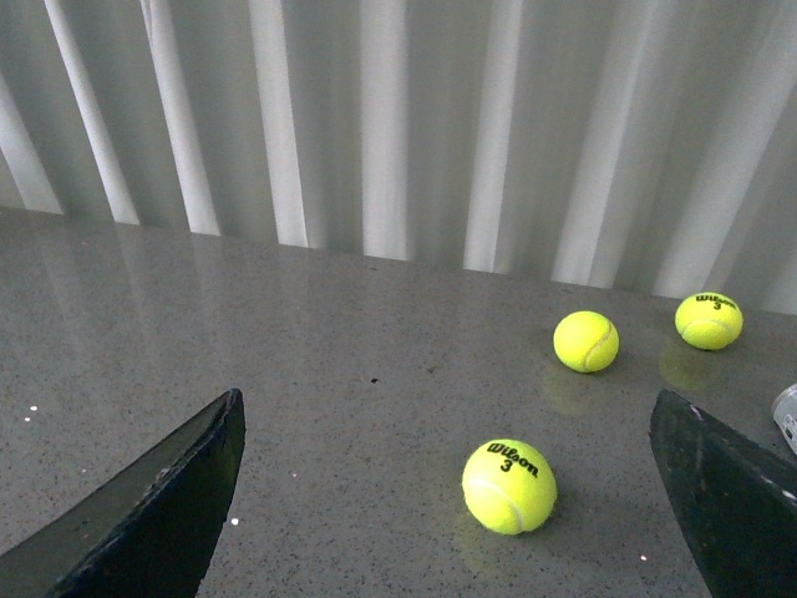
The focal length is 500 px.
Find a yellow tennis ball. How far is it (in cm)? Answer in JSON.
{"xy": [710, 320], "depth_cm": 57.8}
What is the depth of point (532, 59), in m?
0.581
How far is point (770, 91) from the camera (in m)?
0.542
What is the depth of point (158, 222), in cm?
85.4
